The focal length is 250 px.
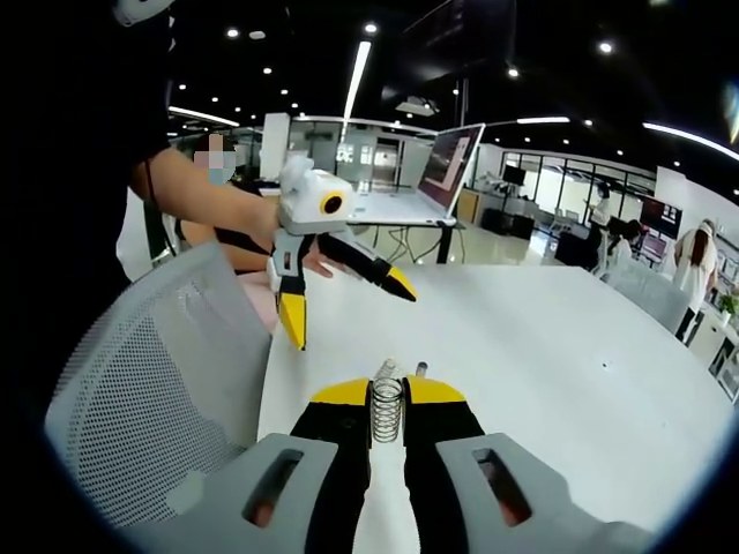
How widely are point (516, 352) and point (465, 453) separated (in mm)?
390

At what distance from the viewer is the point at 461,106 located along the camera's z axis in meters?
0.582

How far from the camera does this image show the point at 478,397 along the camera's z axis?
0.912ft

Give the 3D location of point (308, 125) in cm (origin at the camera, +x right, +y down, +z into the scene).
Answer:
(-159.1, -331.1, 465.2)

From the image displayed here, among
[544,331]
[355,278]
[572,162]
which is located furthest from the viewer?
[572,162]

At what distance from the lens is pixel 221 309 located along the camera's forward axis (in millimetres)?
257

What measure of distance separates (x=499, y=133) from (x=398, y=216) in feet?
19.241

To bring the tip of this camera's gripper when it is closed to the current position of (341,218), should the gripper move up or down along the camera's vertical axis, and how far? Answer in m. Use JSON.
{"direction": "up", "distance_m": 0.121}

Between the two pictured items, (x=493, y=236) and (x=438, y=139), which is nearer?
(x=438, y=139)

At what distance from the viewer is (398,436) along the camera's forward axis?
0.726 feet

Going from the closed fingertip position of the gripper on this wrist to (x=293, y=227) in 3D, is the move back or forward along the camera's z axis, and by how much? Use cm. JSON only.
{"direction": "forward", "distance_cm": 11.4}

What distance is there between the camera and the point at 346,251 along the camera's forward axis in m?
0.290

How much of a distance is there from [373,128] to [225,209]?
5.455m

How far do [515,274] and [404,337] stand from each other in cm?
51.3

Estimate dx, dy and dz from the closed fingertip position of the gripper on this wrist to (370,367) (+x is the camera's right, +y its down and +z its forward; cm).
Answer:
(-1.7, 7.1, 19.6)

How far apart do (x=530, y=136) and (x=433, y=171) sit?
5815 millimetres

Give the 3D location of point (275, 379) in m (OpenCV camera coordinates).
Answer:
(-0.136, 0.140, 0.277)

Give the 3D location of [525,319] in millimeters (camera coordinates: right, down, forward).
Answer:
(323, 104, 464)

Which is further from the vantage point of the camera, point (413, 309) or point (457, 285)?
point (457, 285)

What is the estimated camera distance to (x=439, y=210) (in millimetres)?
582

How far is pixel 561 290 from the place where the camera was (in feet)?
2.040

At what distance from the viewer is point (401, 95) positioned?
3861 millimetres

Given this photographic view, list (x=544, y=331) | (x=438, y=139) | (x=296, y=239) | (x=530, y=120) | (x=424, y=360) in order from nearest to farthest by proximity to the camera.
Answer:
(x=296, y=239), (x=424, y=360), (x=544, y=331), (x=438, y=139), (x=530, y=120)

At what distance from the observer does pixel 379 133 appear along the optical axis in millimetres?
4801

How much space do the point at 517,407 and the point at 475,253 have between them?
321.8cm

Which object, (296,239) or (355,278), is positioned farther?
(355,278)

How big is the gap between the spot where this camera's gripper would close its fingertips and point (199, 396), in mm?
201
